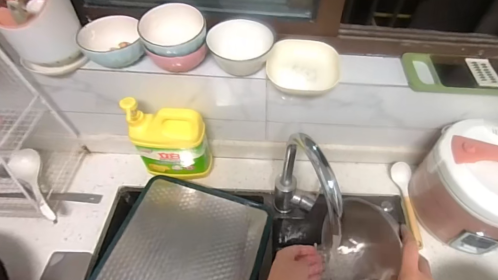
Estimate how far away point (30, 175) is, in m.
0.63
